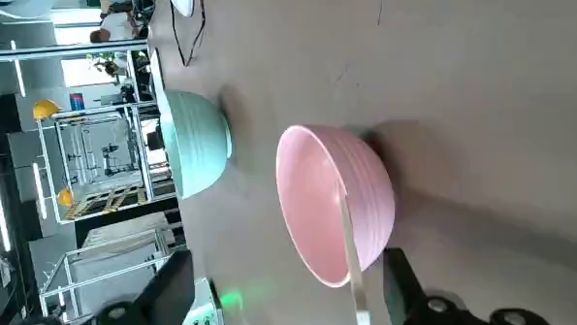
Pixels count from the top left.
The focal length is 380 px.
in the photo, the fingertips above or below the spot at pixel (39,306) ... above
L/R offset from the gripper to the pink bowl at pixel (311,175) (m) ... 0.008 to the right
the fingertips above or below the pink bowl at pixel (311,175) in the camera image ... below
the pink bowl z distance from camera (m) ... 0.326
